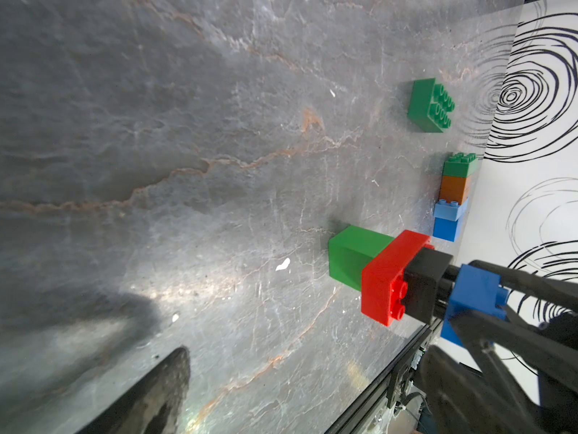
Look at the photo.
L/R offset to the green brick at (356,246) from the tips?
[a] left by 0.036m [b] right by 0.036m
[b]

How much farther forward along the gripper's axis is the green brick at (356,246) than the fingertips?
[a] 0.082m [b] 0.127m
[a]

